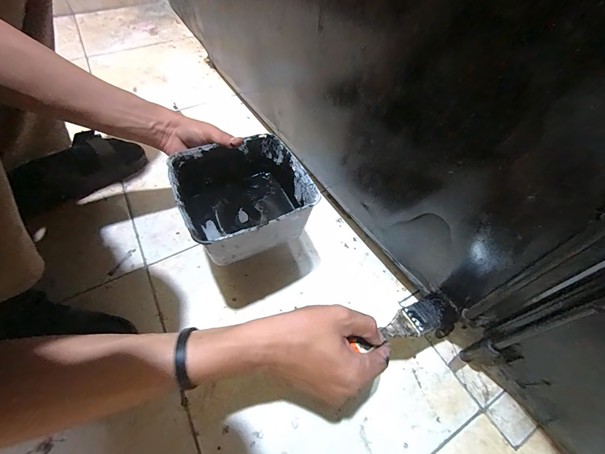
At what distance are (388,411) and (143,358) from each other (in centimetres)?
28.6

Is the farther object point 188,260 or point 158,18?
point 158,18

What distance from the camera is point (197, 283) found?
0.434 m

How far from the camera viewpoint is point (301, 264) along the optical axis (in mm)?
454

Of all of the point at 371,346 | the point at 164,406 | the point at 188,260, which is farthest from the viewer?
the point at 188,260

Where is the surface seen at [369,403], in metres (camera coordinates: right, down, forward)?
(0.083, 0.218, 0.345)

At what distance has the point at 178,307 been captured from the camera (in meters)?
0.408

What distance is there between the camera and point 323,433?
0.328m

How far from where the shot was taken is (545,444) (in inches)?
12.78

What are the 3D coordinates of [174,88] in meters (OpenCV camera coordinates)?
(-0.352, -0.378, 0.767)

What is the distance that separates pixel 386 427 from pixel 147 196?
532 mm

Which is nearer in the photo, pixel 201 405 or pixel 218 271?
pixel 201 405

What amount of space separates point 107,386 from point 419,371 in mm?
347

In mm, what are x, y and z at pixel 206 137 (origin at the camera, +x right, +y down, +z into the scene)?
(-136, -127, 396)

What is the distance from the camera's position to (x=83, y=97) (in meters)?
0.341

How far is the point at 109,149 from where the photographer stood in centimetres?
55.5

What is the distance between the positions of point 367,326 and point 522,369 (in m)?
0.201

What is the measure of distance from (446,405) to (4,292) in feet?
1.693

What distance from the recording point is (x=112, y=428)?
1.052 feet

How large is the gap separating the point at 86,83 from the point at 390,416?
55.2 centimetres

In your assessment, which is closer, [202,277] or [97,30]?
[202,277]

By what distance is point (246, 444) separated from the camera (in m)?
0.322

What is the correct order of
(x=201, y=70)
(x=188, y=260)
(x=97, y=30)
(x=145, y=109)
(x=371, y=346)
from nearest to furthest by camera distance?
1. (x=371, y=346)
2. (x=145, y=109)
3. (x=188, y=260)
4. (x=201, y=70)
5. (x=97, y=30)
